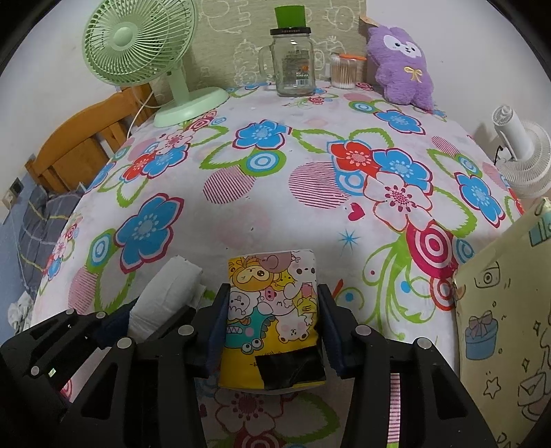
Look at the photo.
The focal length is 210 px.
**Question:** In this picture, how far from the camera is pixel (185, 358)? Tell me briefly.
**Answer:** Looking through the camera, pixel (185, 358) is about 0.062 m away.

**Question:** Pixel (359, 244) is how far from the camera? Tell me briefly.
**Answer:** Pixel (359, 244) lies at roughly 0.145 m from the camera.

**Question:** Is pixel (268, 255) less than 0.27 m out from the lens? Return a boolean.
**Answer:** true

